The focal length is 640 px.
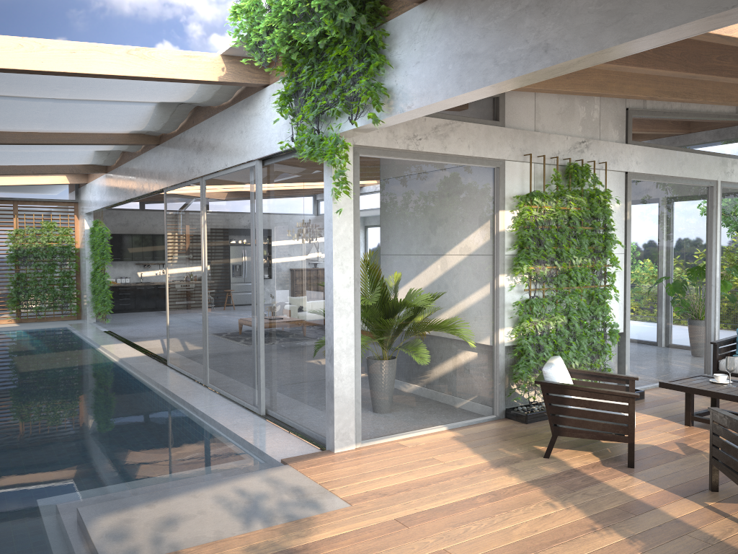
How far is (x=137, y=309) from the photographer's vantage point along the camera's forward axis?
61.4ft

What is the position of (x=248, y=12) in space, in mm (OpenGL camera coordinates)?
(-1009, 2207, -5341)

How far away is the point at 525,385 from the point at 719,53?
145 inches

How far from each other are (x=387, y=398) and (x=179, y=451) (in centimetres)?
197

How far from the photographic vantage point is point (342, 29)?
458 cm

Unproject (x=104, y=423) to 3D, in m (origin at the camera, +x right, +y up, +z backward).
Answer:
(-2.82, -1.56, -6.82)

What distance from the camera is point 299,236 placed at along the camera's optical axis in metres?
6.17

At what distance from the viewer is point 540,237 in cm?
661

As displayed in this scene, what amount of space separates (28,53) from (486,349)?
4930 millimetres

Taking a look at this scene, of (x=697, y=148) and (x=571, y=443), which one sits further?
(x=697, y=148)

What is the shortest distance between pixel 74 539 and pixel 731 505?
14.2 ft

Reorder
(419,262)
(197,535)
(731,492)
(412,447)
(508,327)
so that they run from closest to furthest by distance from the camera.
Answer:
(197,535)
(731,492)
(412,447)
(419,262)
(508,327)

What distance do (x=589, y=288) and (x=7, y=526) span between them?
5.82 m

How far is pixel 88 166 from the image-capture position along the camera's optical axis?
43.8 feet

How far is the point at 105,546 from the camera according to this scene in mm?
3792

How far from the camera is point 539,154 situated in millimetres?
6739

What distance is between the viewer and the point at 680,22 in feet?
9.12

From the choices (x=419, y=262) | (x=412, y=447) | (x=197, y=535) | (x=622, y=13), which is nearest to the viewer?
(x=622, y=13)

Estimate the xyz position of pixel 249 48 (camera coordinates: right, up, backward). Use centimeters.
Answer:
(-104, 198, -555)

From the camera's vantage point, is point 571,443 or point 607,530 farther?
point 571,443

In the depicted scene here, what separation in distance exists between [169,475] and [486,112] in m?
4.46

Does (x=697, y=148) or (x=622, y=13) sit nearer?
(x=622, y=13)

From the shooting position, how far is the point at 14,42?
5237 mm
